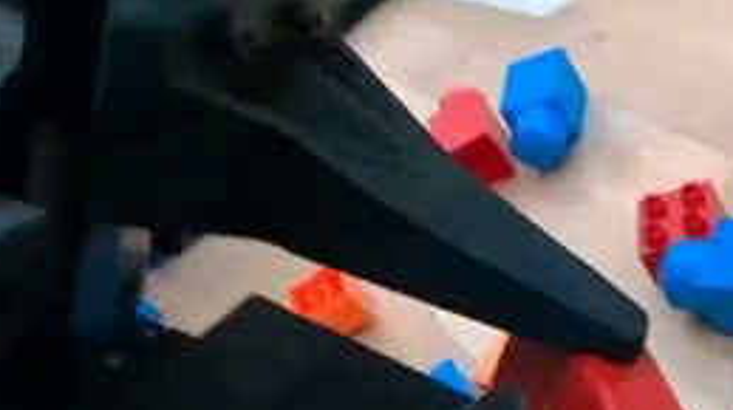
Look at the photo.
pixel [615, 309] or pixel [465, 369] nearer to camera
Pixel [615, 309].
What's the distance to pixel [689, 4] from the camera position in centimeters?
~47.5cm.
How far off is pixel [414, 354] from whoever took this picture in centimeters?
~41.8cm.
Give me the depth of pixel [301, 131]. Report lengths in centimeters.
~12.9cm.
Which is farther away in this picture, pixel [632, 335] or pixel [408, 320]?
Pixel [408, 320].
